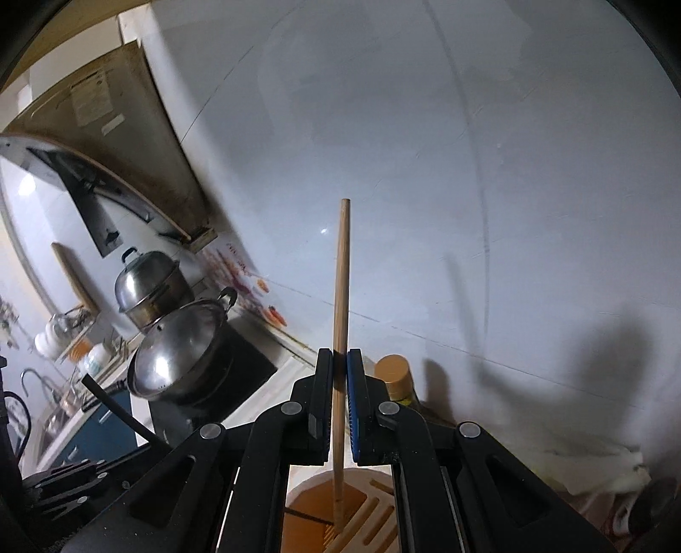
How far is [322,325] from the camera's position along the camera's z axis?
39.8 cm

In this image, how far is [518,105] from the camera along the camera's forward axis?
71mm

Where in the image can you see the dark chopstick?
(119, 411)

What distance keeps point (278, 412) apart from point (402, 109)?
0.490ft

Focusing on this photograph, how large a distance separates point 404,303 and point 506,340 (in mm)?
92

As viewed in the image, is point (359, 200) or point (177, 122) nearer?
point (359, 200)

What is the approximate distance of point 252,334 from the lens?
73.8 cm

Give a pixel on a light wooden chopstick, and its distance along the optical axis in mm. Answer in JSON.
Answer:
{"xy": [341, 294], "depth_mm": 117}

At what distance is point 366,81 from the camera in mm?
111

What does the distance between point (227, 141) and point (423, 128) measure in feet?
0.759

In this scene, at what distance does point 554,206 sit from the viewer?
88mm

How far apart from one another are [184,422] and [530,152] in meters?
0.776

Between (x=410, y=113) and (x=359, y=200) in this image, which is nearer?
(x=410, y=113)

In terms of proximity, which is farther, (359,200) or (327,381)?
(359,200)

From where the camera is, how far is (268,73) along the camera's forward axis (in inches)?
5.67

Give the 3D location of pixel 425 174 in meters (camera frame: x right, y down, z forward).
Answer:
(0.048, -0.064, 0.131)

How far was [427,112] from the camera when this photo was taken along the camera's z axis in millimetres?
104

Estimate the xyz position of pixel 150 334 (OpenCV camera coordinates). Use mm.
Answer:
(-487, 114, 540)

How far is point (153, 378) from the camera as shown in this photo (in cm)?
47.6
